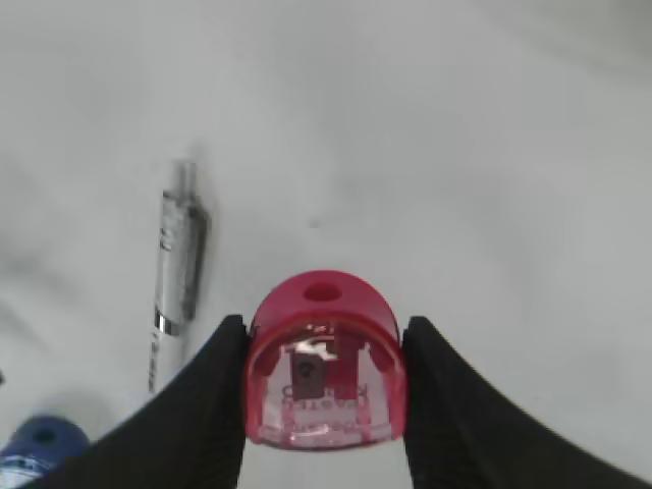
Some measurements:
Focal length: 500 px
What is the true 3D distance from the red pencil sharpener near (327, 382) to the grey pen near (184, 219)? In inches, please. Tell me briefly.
They're about 3.7 inches apart.
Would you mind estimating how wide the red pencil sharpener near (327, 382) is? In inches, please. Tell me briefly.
It measures about 1.2 inches.
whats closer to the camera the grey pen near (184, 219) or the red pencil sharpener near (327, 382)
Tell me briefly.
The red pencil sharpener.
